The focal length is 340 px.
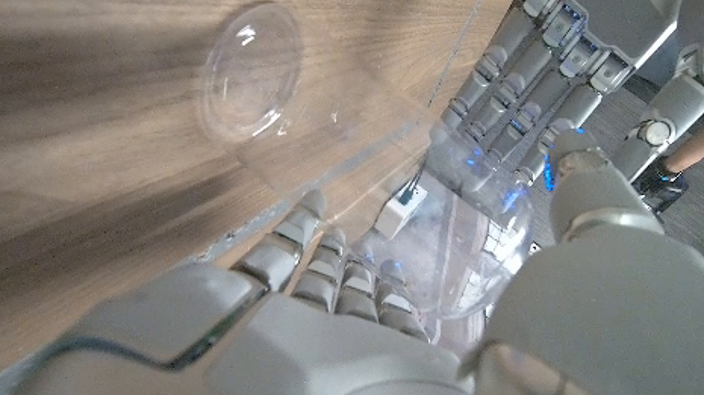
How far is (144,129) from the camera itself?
0.139 metres

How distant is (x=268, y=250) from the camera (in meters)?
0.115

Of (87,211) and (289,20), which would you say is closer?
(87,211)

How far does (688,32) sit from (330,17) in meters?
0.184

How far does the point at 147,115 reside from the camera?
0.137m

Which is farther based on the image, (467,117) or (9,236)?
(467,117)

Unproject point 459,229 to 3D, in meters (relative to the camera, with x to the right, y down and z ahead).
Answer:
(0.042, 0.012, 0.127)

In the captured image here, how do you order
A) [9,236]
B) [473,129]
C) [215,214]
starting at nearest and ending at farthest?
[9,236] → [215,214] → [473,129]

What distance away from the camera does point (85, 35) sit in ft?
0.353

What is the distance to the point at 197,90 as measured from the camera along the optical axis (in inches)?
5.87

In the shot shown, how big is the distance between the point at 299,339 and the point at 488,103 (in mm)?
218

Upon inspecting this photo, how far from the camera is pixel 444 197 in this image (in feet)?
0.434

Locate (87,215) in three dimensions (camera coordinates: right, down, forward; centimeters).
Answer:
(-10.0, 0.7, 13.9)

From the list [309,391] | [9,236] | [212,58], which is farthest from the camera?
[212,58]

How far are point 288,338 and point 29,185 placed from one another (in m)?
0.105

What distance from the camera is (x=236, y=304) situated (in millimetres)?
73

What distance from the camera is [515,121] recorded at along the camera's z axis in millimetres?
228

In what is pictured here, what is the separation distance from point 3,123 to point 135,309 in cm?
7.6

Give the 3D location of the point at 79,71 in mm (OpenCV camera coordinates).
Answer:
(-78, -33, 111)

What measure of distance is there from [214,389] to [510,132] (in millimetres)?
233

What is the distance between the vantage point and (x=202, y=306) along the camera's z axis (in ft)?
0.227

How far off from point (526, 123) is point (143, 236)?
0.233 m

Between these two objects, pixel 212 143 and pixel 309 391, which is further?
pixel 212 143
